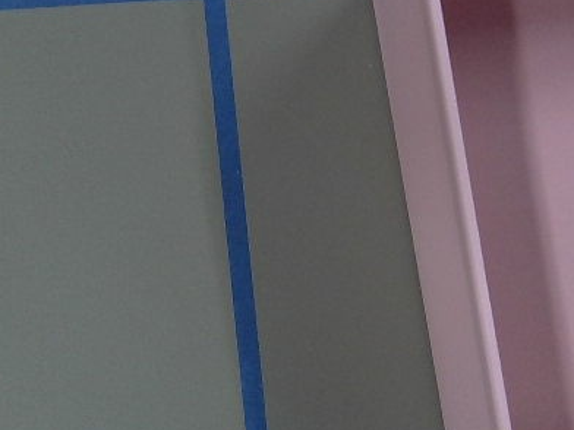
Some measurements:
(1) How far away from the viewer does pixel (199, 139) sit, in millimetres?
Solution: about 317 millimetres
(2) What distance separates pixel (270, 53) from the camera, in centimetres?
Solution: about 32 centimetres
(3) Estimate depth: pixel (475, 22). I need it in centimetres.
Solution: about 33 centimetres
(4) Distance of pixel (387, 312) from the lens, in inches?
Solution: about 13 inches
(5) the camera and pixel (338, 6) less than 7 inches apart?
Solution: no
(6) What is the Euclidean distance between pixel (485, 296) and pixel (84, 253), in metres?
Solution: about 0.18 metres
